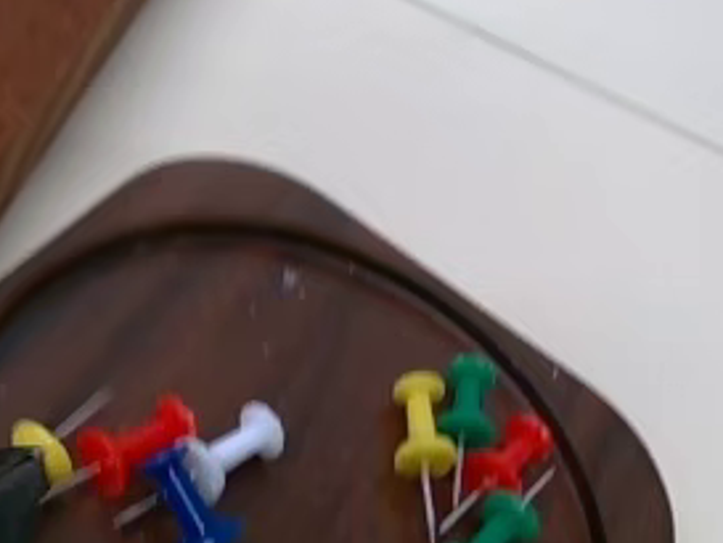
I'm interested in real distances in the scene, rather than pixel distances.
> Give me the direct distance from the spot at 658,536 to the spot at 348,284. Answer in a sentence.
The vector from the spot at 658,536 to the spot at 348,284 has a length of 2.2 inches.
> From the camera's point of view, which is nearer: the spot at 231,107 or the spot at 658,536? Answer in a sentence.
Out of the spot at 231,107 and the spot at 658,536, closest to the camera is the spot at 658,536.
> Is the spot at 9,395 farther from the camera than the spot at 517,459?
no
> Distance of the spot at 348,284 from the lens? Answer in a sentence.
The spot at 348,284 is at a depth of 6.0 inches.
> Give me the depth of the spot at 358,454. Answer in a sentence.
In camera coordinates, the spot at 358,454 has a depth of 5.3 inches.
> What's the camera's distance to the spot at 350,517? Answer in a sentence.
Relative to the camera, the spot at 350,517 sits at a depth of 5.1 inches.
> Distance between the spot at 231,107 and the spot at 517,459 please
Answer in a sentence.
In the real scene, the spot at 231,107 and the spot at 517,459 are separated by 2.8 inches, point to point.
